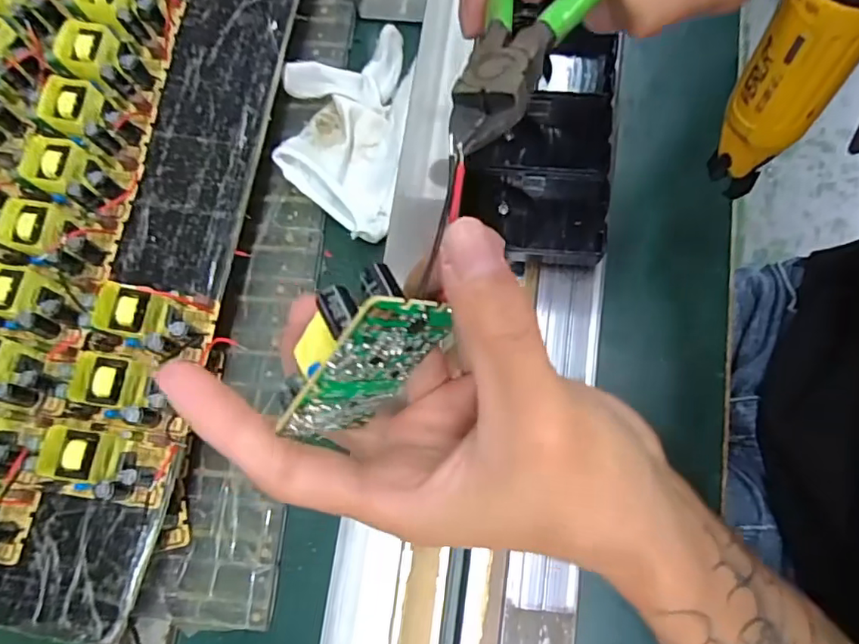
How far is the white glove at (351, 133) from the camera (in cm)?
33.5
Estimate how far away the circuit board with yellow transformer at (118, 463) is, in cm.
26.6
